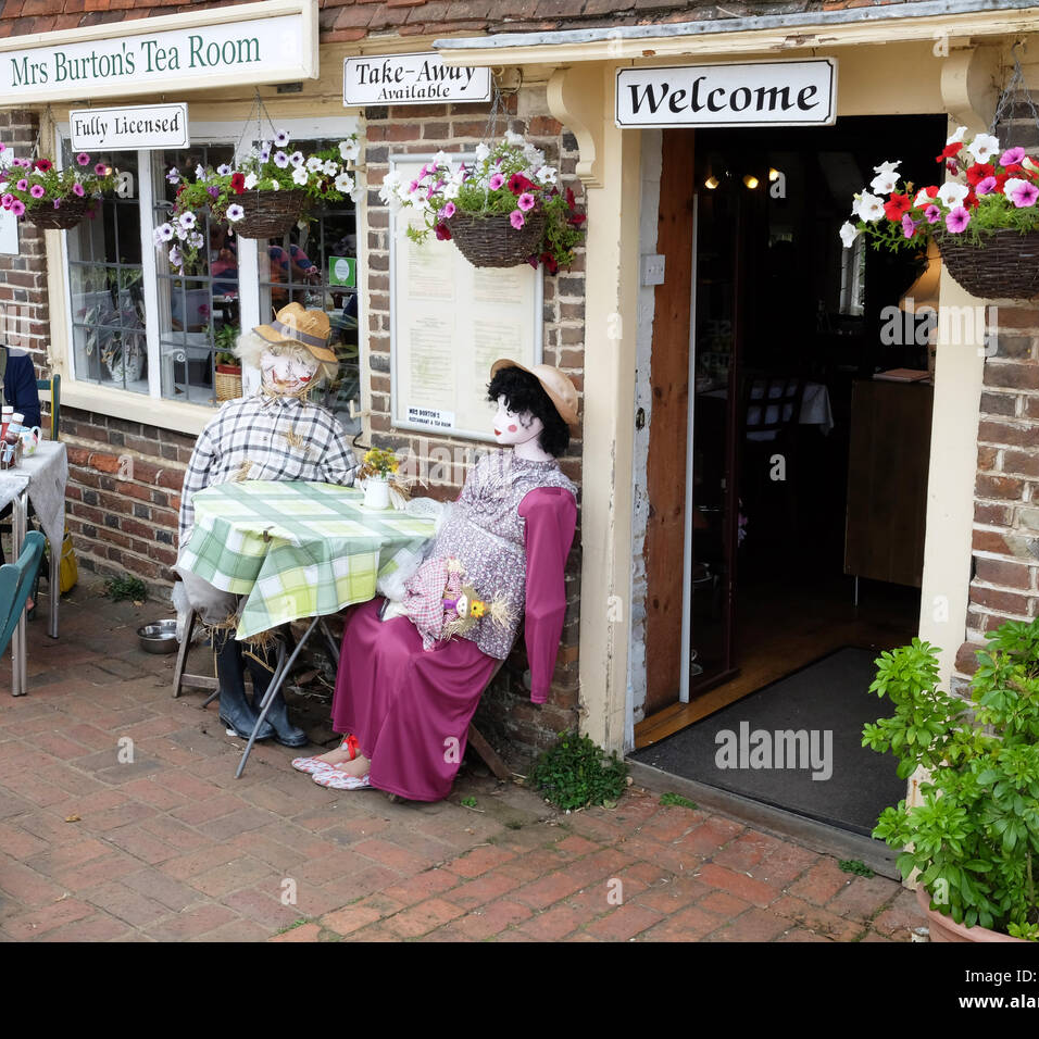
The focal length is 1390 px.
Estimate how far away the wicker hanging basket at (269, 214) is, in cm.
626.6
